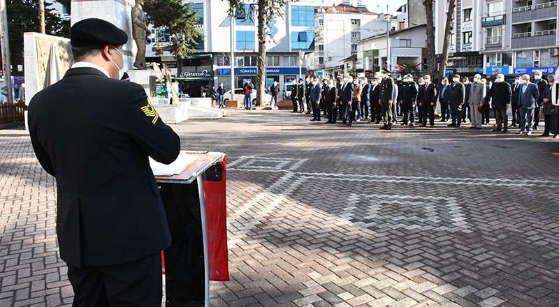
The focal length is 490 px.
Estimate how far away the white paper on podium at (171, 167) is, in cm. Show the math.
Endpoints: (149, 163), (199, 157)
Actual span ~ 31.8 cm
Span in pixels = sqrt((199 - 149)**2 + (163 - 157)**2) = 50 px
Distance = focal length * actual span / span in pixels = 490 * 31.8 / 50 = 311.6 cm
